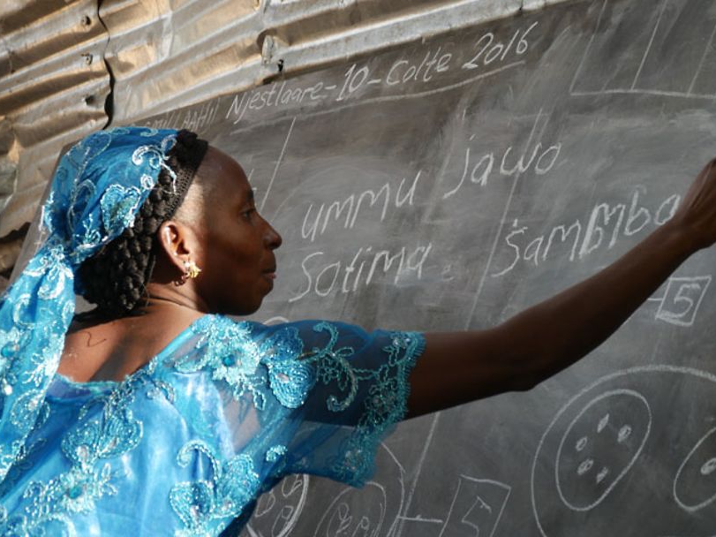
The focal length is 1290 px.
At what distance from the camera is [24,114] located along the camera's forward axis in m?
8.11

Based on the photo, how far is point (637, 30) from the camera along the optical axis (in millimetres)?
3295

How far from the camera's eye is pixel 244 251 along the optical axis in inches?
103

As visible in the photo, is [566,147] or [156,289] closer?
[156,289]

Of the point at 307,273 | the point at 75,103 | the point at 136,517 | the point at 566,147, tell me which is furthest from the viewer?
the point at 75,103

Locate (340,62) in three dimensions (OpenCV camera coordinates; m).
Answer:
(-0.07, -0.79, 4.93)

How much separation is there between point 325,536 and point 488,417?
68 cm

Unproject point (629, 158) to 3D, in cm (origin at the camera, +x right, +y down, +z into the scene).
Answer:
(65, -26, 310)

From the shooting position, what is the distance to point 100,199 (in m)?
2.45

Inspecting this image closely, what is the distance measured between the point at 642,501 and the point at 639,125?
95 centimetres

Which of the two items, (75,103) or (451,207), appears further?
(75,103)

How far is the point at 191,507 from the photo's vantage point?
236 centimetres

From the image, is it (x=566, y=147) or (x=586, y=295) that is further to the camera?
(x=566, y=147)

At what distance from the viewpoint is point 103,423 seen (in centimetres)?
237

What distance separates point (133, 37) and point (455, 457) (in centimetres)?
436

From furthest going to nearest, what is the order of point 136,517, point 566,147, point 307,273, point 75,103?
point 75,103 → point 307,273 → point 566,147 → point 136,517

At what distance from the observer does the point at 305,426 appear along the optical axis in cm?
243

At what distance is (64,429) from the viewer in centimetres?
243

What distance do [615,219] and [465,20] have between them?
1.33 m

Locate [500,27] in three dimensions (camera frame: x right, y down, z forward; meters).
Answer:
(0.43, -0.74, 3.93)

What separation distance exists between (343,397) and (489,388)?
0.27 meters

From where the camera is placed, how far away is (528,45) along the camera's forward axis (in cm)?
372

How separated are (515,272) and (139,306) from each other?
113 centimetres
